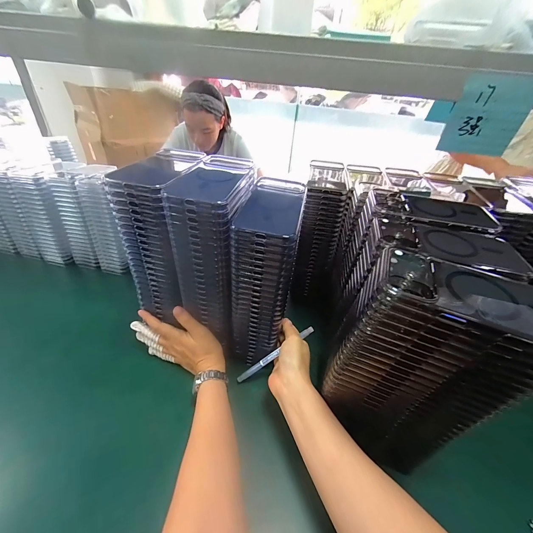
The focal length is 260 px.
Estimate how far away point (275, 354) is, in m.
0.416
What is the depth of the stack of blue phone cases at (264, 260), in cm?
41.8
